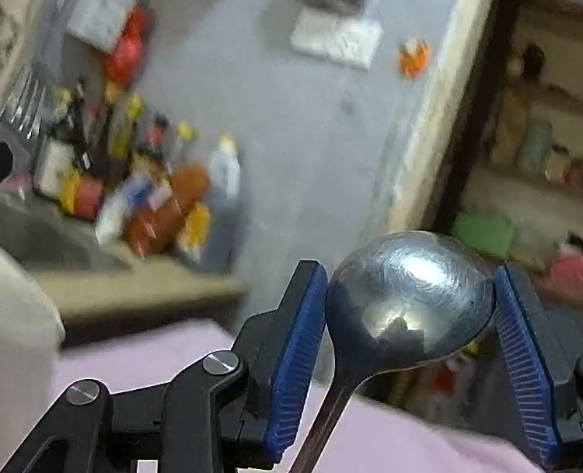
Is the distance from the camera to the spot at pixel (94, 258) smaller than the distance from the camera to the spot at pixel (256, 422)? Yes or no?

No.

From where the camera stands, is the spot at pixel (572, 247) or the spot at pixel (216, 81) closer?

spot at pixel (216, 81)

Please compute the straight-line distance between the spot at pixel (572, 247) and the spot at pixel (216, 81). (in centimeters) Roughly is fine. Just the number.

157

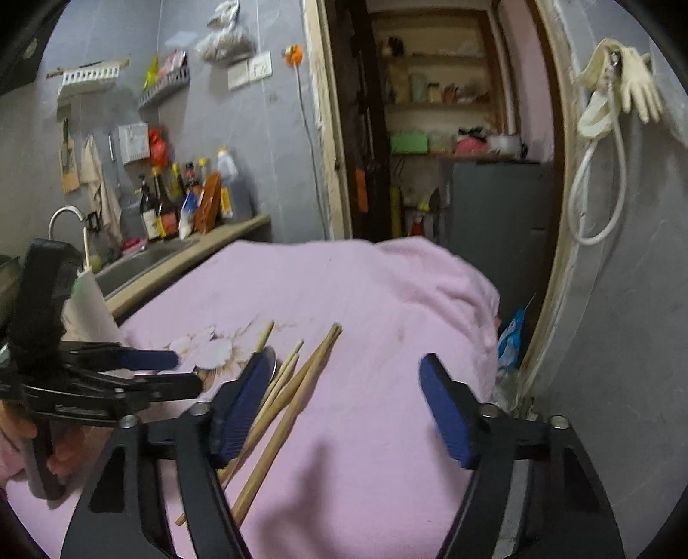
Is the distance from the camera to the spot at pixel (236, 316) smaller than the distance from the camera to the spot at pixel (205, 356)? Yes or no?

No.

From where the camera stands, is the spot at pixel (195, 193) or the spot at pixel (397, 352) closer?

spot at pixel (397, 352)

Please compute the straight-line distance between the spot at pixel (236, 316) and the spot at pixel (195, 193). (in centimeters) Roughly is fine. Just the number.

65

